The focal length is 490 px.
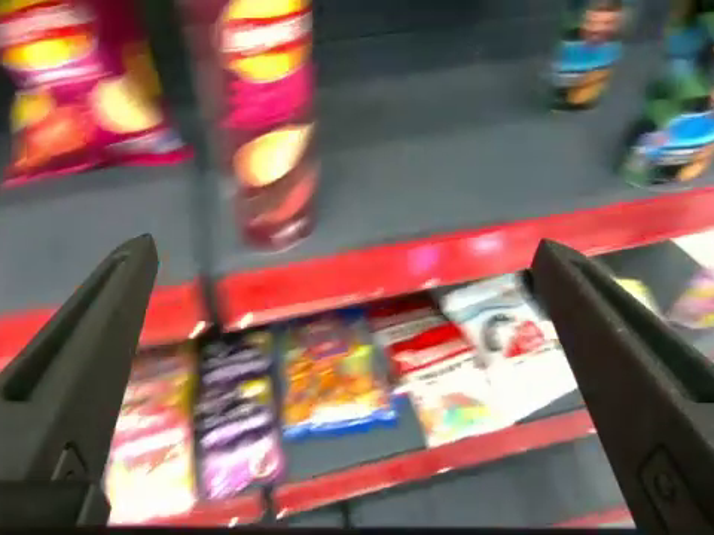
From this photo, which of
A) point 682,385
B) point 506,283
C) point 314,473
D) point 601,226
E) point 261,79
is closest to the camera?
point 682,385

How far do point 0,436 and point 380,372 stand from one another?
689 mm

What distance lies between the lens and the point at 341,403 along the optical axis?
2.267 feet

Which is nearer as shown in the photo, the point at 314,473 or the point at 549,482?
the point at 314,473

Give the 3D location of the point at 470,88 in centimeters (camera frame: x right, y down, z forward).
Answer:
(13.0, -20.8, 58.1)

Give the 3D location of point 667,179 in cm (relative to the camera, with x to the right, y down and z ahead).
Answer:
(25.5, -7.3, 42.7)

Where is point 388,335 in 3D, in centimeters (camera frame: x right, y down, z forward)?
(4.9, 11.0, 78.7)

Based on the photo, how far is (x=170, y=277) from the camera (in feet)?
1.14

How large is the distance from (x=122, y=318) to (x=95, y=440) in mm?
24

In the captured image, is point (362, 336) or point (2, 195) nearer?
point (2, 195)

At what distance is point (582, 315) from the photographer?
0.11 metres

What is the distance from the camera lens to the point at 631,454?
92 millimetres

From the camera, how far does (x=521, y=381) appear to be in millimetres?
744

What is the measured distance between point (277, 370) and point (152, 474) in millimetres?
222

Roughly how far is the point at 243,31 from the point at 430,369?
57.5cm

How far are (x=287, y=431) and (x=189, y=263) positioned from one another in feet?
1.27

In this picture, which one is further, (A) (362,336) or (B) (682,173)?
(A) (362,336)

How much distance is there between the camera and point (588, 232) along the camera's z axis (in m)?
0.41

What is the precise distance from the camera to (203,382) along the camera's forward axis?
2.392 ft

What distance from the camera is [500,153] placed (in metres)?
0.47

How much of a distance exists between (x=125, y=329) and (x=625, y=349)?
0.10 metres

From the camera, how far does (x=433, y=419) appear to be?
702 mm

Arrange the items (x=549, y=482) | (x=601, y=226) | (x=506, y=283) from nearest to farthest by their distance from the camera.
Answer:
1. (x=601, y=226)
2. (x=506, y=283)
3. (x=549, y=482)
